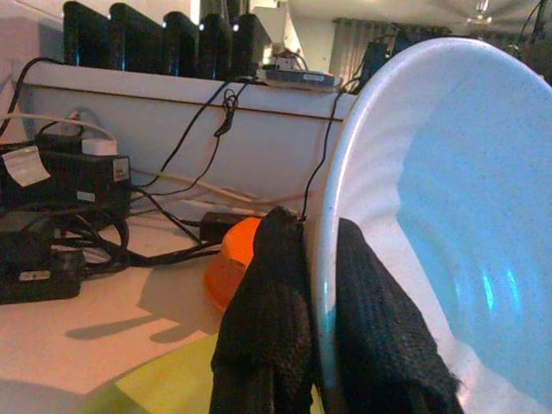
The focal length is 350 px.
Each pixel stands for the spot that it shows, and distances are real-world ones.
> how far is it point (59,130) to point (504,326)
648 millimetres
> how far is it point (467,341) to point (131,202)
541 millimetres
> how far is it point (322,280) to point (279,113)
497 millimetres
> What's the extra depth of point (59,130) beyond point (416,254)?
426 millimetres
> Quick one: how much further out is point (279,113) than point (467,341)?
391 millimetres
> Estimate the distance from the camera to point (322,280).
64 millimetres
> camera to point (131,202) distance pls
575 millimetres
